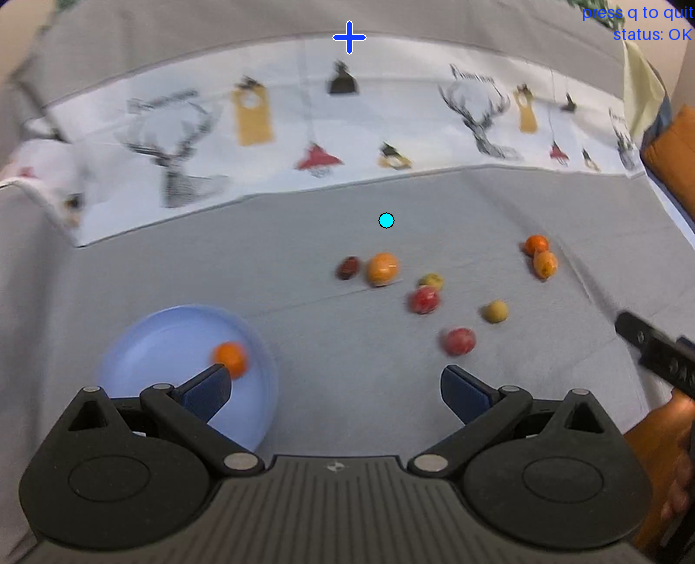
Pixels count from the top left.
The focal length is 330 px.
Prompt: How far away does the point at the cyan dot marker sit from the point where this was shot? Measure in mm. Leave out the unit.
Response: 464

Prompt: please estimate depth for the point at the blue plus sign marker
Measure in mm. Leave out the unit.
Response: 453

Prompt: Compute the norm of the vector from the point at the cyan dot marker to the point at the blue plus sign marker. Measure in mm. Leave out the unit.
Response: 356

